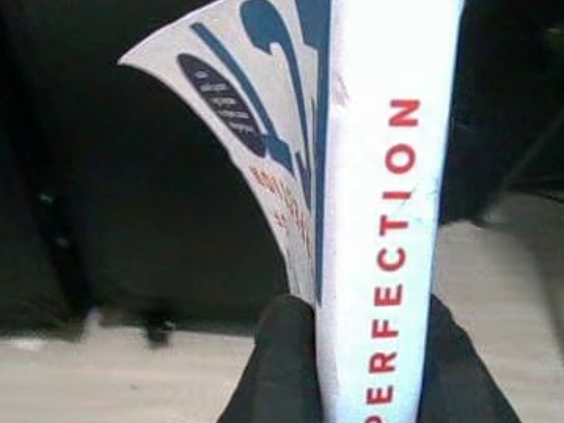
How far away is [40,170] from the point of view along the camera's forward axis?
2.845 ft

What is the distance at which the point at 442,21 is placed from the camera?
6.1 cm

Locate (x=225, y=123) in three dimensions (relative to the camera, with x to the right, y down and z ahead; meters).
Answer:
(-0.010, -0.016, 0.117)

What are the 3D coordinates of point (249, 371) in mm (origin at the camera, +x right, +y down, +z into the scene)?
(-4, 20, 79)

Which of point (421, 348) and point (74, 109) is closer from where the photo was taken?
point (421, 348)

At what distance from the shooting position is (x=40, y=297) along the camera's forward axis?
959 mm

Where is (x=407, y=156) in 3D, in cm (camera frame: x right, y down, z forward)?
(1.3, -0.6, 6.4)

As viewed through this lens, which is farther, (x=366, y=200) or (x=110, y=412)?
(x=110, y=412)

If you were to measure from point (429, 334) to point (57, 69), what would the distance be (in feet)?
2.64

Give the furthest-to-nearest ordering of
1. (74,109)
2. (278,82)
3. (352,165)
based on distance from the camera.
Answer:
(74,109) > (278,82) > (352,165)

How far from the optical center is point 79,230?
92.5cm

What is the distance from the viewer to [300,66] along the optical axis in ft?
0.26

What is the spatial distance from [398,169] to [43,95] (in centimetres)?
83.7

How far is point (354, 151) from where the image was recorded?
63 millimetres

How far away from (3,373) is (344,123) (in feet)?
3.49

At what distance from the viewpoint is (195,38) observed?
0.362 feet

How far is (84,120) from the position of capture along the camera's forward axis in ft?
2.73

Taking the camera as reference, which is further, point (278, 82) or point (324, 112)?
point (278, 82)

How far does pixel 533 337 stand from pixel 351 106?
102.9 centimetres

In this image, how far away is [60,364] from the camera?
1.00m

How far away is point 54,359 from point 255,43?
1025mm

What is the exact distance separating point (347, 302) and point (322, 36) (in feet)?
0.09

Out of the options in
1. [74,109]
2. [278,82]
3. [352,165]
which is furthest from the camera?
[74,109]
